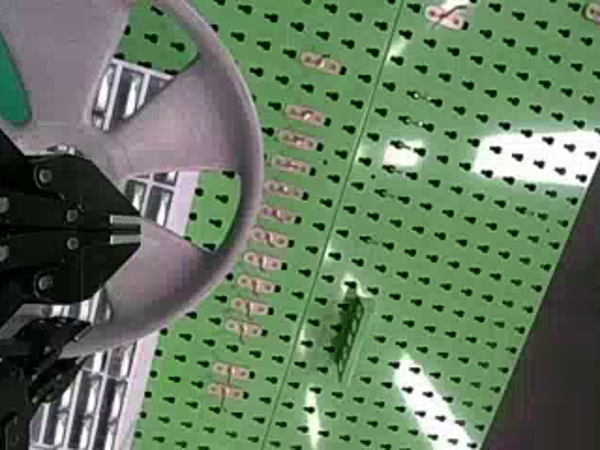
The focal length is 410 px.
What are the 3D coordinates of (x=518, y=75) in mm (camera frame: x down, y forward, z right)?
(-297, 802, 435)

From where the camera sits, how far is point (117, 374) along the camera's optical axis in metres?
0.677

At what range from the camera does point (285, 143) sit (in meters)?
0.786

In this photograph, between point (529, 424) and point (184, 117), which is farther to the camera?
point (529, 424)

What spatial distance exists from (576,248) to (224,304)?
815 millimetres

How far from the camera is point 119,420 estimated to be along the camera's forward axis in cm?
68.9

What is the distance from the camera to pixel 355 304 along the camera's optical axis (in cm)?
83.7

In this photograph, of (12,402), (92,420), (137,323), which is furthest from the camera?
(92,420)

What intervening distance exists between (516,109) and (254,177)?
2.274 feet

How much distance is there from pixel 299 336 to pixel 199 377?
229mm

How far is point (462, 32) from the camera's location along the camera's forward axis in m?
0.771

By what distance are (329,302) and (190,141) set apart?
0.600m

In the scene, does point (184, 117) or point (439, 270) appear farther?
point (439, 270)

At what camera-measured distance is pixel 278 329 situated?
850 millimetres

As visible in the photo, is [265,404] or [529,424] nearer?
[265,404]

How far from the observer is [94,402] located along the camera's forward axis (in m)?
0.683

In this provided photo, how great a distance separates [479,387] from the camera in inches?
35.89

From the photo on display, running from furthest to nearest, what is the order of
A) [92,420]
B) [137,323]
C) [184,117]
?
[92,420], [137,323], [184,117]

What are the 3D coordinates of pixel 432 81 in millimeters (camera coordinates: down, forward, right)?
(-278, 783, 256)

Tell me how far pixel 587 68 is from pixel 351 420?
34.92 inches

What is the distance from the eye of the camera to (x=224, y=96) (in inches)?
12.05

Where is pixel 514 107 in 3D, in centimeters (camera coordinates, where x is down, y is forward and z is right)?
(-23.3, 80.2, 42.8)

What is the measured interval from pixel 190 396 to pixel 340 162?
588mm
